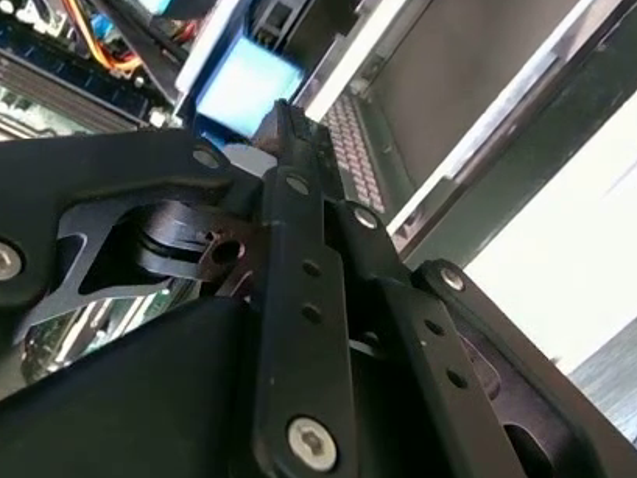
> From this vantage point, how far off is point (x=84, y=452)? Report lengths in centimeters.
around 5.9 cm
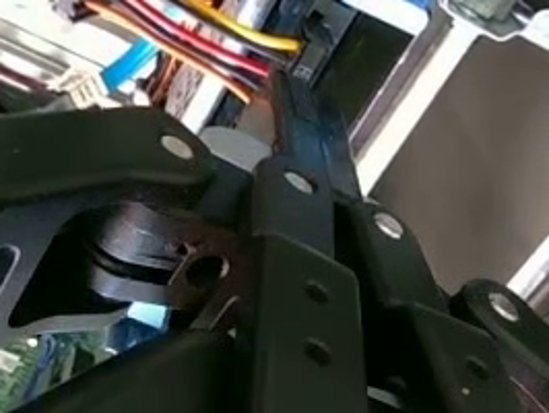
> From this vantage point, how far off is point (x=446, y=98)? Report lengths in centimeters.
around 31.1 cm
